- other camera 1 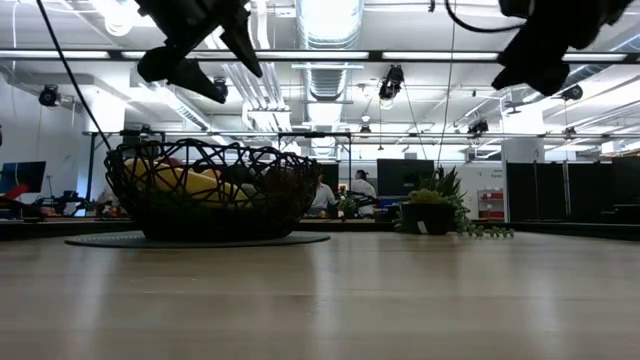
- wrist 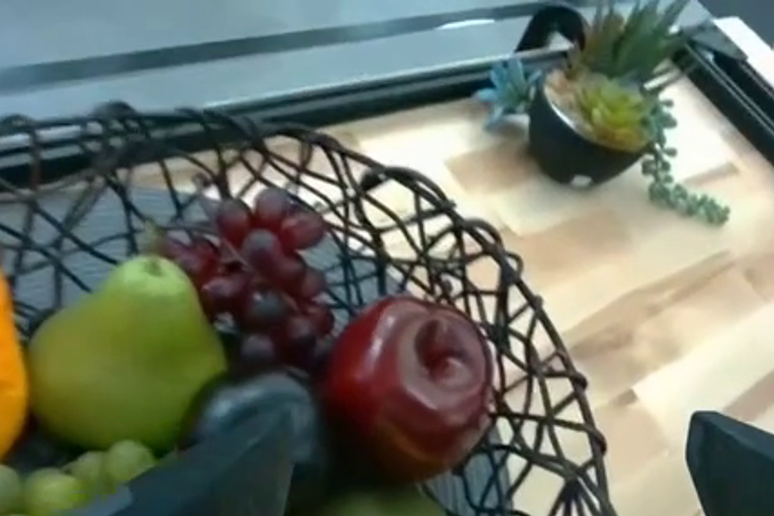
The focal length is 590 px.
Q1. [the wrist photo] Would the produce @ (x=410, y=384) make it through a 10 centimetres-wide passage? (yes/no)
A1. yes

